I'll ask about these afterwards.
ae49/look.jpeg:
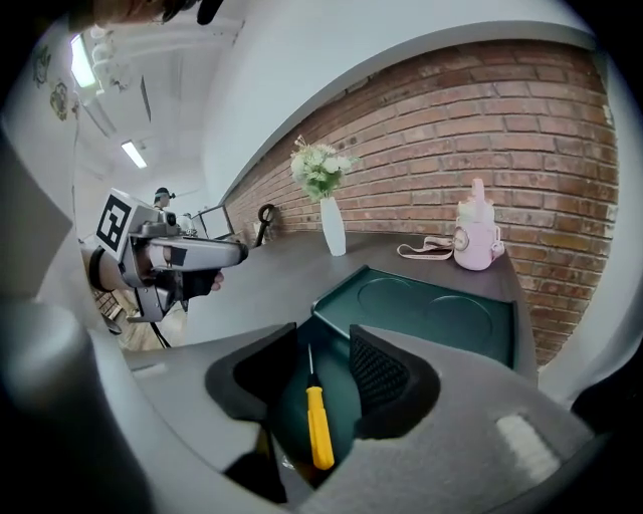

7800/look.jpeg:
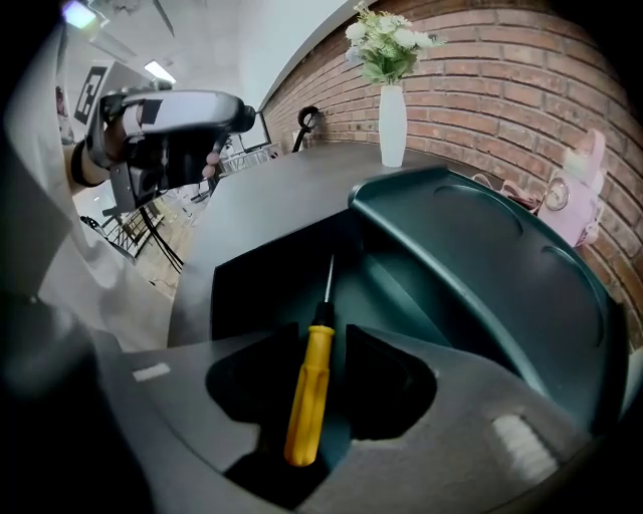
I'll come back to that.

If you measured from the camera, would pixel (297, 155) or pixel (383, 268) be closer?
pixel (383, 268)
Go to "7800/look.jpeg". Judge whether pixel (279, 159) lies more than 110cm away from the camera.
nope
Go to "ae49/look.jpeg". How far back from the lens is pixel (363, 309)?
19.4cm
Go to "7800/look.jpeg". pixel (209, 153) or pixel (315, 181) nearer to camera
pixel (209, 153)
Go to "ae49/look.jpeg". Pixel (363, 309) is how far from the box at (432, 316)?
8.7cm
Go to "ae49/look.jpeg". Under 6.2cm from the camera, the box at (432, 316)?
nope
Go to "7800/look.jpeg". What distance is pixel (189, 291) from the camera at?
16.8cm
